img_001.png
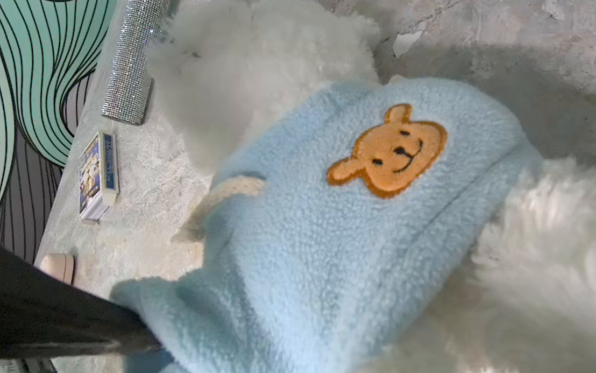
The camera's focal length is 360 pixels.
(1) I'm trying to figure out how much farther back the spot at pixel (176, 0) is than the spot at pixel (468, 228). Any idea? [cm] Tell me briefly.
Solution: By about 39.3 centimetres.
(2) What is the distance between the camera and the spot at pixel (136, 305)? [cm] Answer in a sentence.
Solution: It's 11.9 centimetres away.
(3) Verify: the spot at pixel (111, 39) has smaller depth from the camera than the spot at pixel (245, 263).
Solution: No.
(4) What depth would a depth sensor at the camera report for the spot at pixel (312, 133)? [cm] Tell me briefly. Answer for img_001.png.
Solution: Roughly 13.8 centimetres.
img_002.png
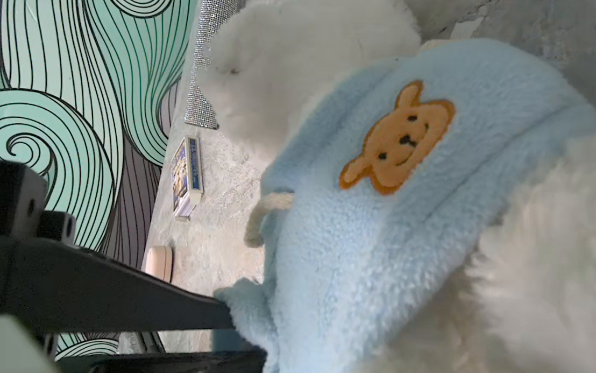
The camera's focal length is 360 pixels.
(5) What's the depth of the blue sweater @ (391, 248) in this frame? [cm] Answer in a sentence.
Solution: That's 8.6 centimetres.
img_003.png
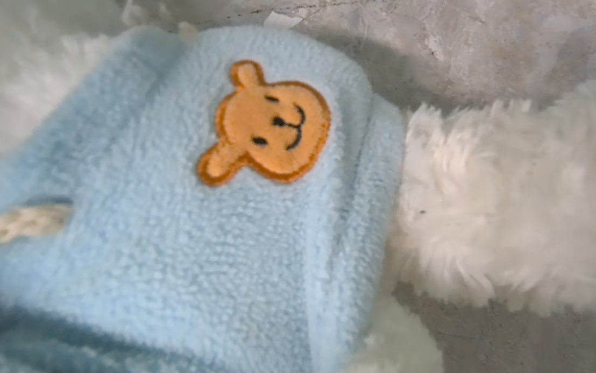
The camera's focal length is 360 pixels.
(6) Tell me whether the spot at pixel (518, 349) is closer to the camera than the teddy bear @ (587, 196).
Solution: No.
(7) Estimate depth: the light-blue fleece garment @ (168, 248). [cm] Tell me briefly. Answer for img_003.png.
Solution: 9.2 centimetres or so.
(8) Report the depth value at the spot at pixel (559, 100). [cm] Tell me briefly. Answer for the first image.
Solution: 15.5 centimetres, roughly.
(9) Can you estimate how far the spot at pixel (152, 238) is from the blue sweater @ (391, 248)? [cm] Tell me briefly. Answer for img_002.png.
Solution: Somewhere around 65.6 centimetres.
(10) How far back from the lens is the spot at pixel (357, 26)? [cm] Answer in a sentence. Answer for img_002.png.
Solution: The spot at pixel (357, 26) sits about 17.4 centimetres away.
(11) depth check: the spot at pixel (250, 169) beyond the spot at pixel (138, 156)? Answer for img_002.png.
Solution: No.
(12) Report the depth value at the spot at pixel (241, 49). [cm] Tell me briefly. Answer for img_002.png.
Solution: Approximately 18.9 centimetres.
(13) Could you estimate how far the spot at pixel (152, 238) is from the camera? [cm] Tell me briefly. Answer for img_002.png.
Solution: Around 68.1 centimetres.
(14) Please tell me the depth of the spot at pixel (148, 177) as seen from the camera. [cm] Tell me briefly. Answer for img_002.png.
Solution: Approximately 72.4 centimetres.
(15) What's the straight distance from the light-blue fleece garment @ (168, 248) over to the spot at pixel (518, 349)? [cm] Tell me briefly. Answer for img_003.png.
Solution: Estimated: 13.9 centimetres.
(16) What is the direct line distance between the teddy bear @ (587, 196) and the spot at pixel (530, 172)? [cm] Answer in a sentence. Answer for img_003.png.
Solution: It comes to 1.6 centimetres.
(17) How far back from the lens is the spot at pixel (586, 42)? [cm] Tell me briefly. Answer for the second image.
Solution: Looks like 14.1 centimetres.
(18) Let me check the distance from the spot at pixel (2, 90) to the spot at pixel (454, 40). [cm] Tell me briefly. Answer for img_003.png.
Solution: Looks like 17.7 centimetres.
